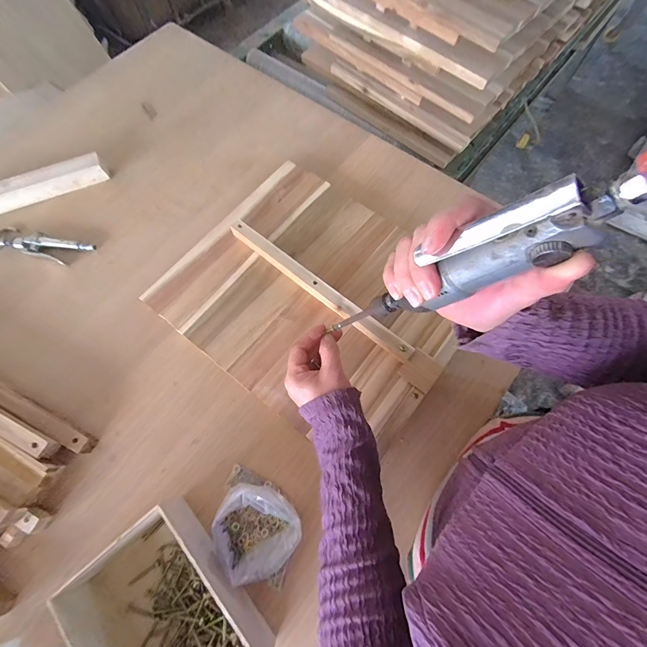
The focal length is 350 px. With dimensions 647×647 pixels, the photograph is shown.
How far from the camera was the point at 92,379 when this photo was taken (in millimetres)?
508

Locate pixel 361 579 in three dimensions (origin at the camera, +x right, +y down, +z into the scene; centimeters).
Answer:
(3.3, 22.2, 30.1)

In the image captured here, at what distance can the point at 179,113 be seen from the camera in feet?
2.327

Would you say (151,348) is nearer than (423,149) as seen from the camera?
Yes

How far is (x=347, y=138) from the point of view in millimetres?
644

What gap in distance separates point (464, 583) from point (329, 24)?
917 mm

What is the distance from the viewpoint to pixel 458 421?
0.485 meters

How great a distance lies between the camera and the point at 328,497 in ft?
1.101

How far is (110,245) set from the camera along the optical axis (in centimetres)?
58.5

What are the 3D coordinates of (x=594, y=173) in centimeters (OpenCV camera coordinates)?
(152.1, -84.4, 195.1)

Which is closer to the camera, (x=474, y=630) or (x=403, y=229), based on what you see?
(x=474, y=630)

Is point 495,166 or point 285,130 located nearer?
point 285,130

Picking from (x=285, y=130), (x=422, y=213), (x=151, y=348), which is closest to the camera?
(x=151, y=348)

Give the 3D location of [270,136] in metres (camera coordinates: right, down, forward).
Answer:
(-0.102, -0.360, 0.669)

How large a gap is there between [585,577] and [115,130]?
2.895 feet

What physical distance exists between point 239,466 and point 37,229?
0.530 metres

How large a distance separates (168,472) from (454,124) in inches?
31.09

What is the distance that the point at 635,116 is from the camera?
189.6cm

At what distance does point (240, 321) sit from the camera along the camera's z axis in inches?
20.55

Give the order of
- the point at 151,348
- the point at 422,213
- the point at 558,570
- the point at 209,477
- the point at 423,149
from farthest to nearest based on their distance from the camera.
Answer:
the point at 423,149
the point at 422,213
the point at 151,348
the point at 209,477
the point at 558,570

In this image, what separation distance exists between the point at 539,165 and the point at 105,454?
7.271 ft

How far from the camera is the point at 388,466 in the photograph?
45.4 cm

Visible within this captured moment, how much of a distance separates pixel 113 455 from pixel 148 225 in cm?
37.4
